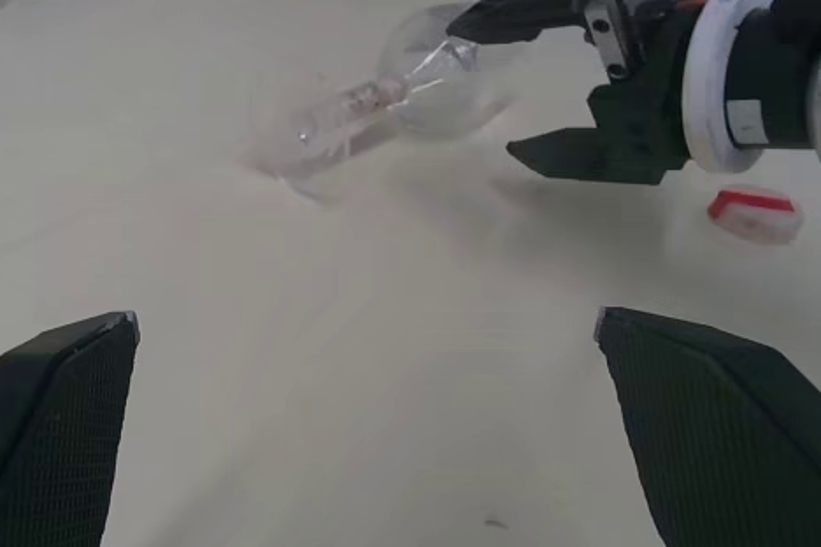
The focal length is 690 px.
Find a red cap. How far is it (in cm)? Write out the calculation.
Pixel: (751, 211)
Endpoints: (748, 241), (761, 190)
Size in pixels = sqrt((761 - 748)^2 + (241 - 190)^2) = 53 px
Actual size ≈ 2.6 cm
Depth = focal length * actual size / size in pixels = 690 * 2.6 / 53 = 33.8 cm
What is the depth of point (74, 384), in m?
0.08
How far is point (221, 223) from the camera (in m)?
0.32
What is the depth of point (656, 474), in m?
0.09
